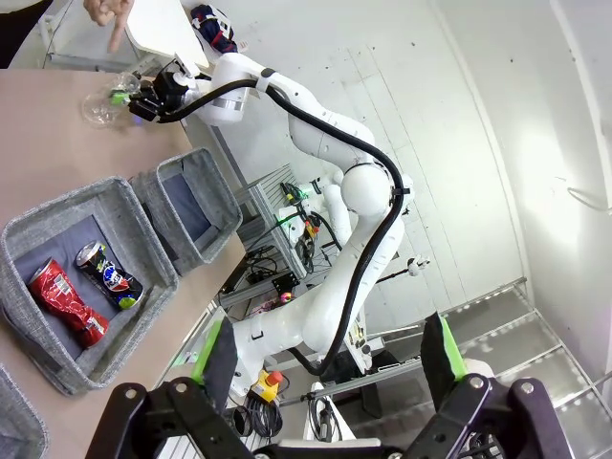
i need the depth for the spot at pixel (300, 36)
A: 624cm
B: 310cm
B: 310cm
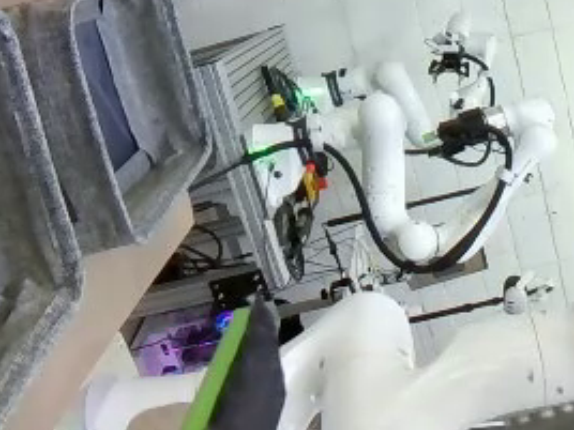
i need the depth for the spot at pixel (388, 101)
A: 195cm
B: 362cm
A: 195cm
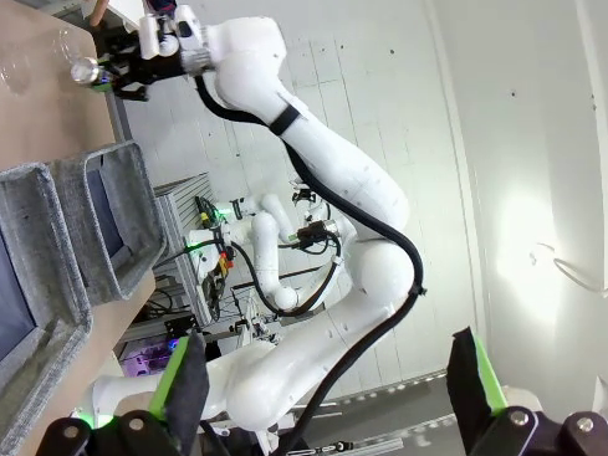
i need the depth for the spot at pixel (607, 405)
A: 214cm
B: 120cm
A: 214cm
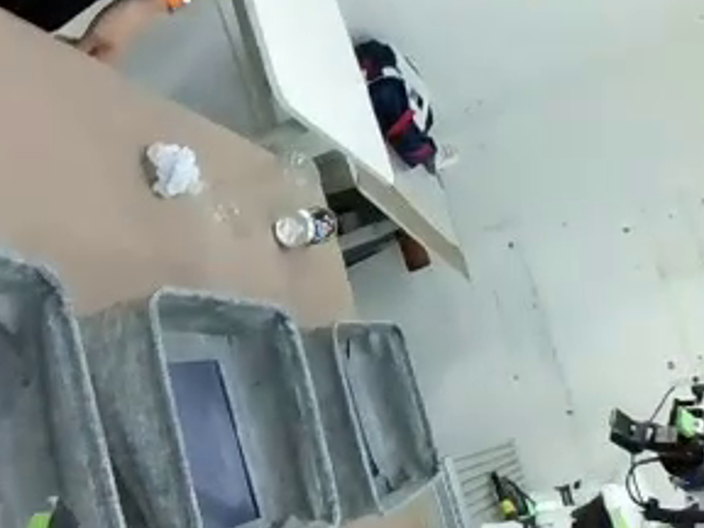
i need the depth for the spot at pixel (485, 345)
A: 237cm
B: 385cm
B: 385cm
